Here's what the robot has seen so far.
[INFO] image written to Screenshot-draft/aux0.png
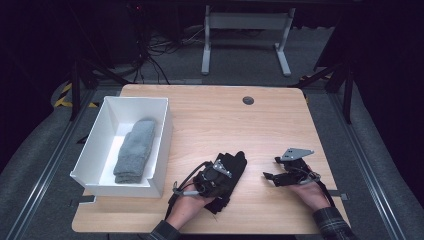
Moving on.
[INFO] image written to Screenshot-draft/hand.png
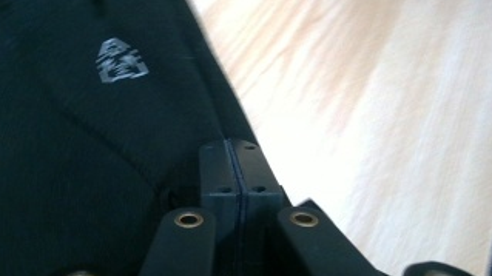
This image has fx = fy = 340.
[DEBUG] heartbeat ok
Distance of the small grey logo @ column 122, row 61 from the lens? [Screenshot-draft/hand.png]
Roughly 110 mm.
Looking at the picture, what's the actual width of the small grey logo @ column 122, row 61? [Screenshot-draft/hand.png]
About 15 mm across.
